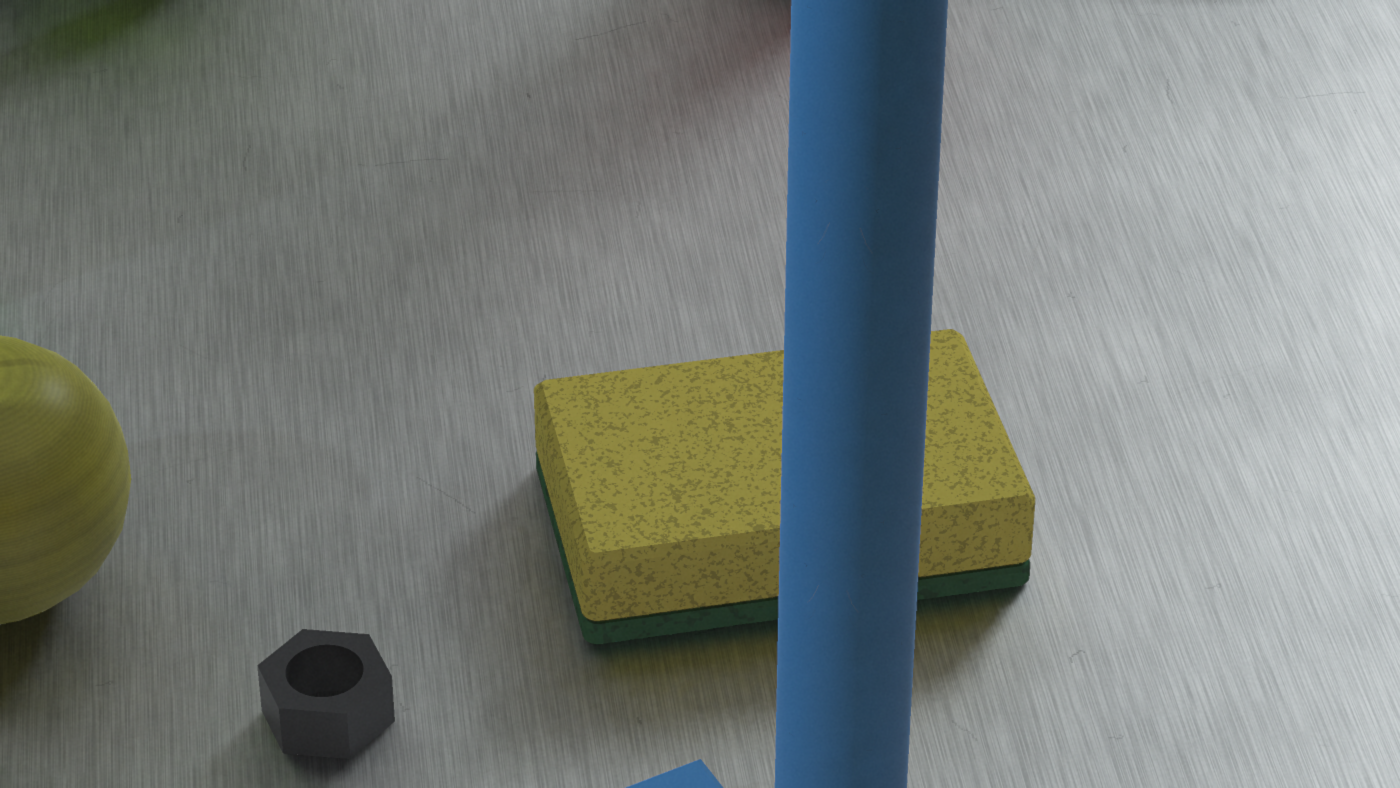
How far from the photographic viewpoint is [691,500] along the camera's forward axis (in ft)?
2.652

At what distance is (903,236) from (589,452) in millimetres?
256

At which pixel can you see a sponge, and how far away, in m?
(708,491), 0.811 m

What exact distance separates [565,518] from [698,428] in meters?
0.039

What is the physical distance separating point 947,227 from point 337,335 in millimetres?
161

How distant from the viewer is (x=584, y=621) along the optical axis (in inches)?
31.79

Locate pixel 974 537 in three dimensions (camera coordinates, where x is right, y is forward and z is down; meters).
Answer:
(0.062, 0.812, 0.032)

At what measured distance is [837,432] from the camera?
59.8cm

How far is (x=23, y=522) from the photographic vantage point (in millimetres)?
779

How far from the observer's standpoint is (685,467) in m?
0.818

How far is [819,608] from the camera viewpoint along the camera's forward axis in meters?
0.623

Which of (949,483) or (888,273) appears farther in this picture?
(949,483)

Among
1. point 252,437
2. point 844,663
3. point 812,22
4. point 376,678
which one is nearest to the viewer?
point 812,22

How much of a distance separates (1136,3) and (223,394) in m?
0.300

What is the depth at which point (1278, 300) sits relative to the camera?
0.913m

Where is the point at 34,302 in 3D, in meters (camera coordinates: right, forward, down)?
(-0.167, 0.911, -0.023)

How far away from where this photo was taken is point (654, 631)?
2.655ft

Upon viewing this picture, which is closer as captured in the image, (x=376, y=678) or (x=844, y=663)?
(x=844, y=663)
